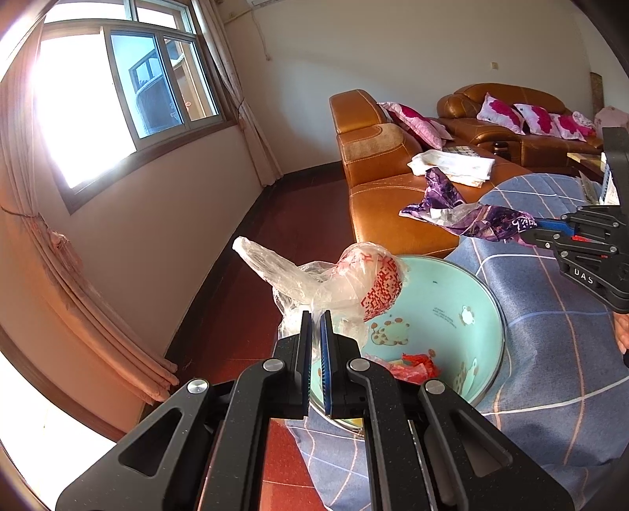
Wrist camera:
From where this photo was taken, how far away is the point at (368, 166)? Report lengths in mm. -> 1057
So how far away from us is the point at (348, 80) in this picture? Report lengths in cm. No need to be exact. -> 195
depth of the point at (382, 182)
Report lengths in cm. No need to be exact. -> 100
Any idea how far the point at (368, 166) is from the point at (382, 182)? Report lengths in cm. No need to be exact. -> 12
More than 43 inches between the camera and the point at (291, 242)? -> yes
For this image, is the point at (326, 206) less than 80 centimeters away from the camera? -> no
